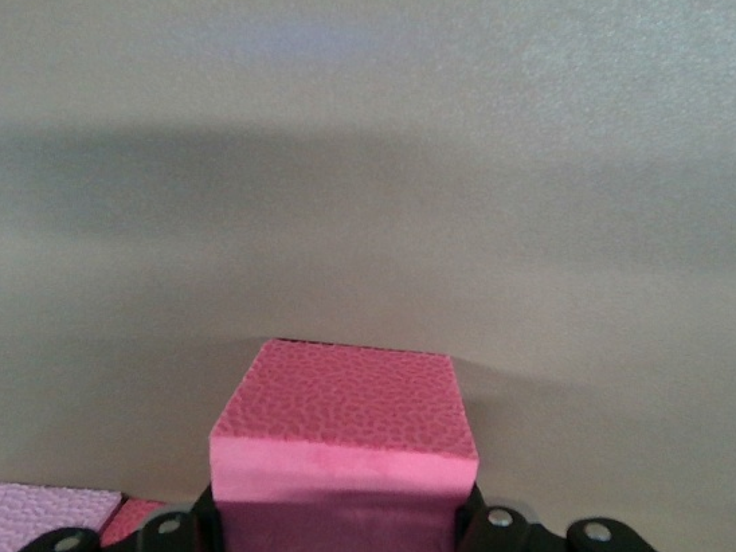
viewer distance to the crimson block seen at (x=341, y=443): 11.0 cm
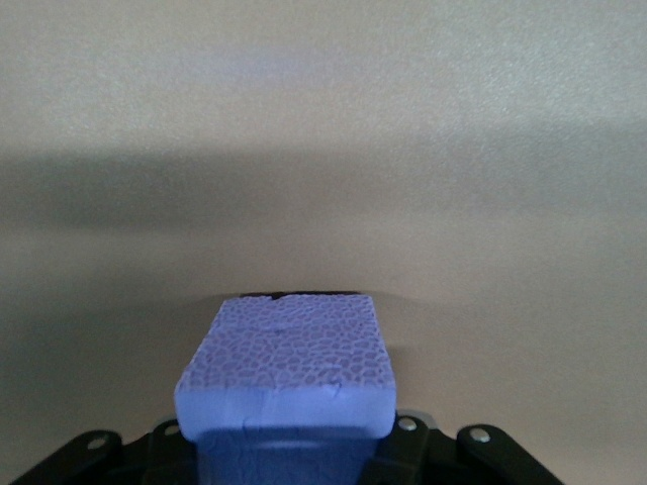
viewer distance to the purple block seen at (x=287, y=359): 11.1 cm
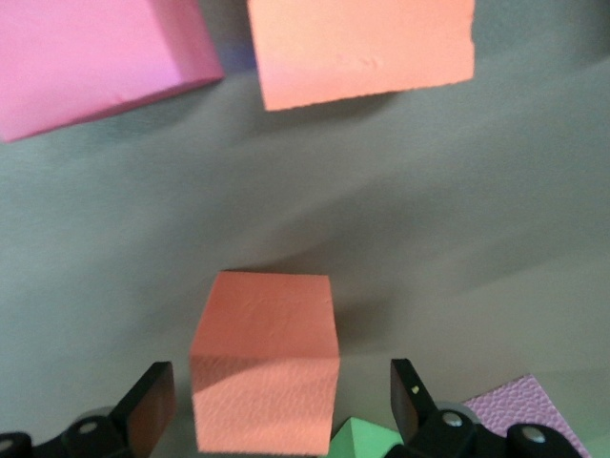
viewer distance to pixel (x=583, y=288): 20.0 cm
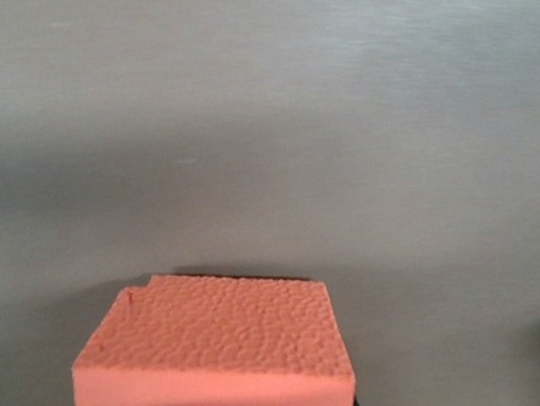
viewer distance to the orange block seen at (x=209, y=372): 11.0 cm
